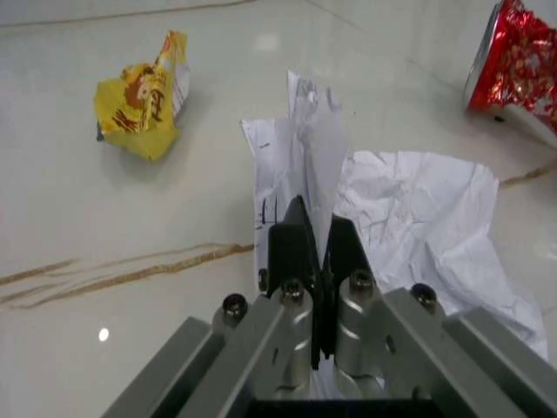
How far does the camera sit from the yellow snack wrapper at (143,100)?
I'd estimate 21.4 cm.
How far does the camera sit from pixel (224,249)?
I'd estimate 17.4 cm.
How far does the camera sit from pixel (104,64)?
I'd estimate 30.7 cm.
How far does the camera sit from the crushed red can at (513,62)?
I'd estimate 17.5 cm.
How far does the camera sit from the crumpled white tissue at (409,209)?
I'd estimate 16.1 cm.
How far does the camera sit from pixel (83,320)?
I'd estimate 15.8 cm.
